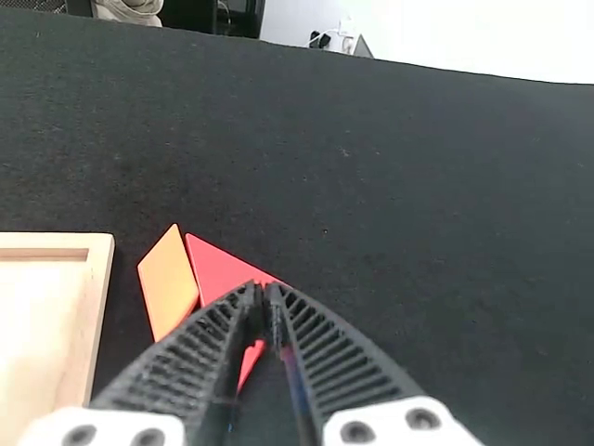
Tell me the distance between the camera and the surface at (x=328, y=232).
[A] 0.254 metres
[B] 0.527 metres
[A]

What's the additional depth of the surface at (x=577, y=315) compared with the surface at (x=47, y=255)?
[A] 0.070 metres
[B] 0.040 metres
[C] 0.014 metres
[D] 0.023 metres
[B]

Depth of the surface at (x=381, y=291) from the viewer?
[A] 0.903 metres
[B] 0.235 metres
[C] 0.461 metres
[B]

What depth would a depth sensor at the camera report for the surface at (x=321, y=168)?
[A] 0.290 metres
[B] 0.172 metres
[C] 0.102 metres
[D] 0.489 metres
[A]

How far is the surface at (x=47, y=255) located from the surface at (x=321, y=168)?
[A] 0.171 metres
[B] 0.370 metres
[A]

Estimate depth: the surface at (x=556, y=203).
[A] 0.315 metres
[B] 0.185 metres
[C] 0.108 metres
[A]

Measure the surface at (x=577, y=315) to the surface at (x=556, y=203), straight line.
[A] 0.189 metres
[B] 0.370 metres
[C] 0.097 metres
[C]

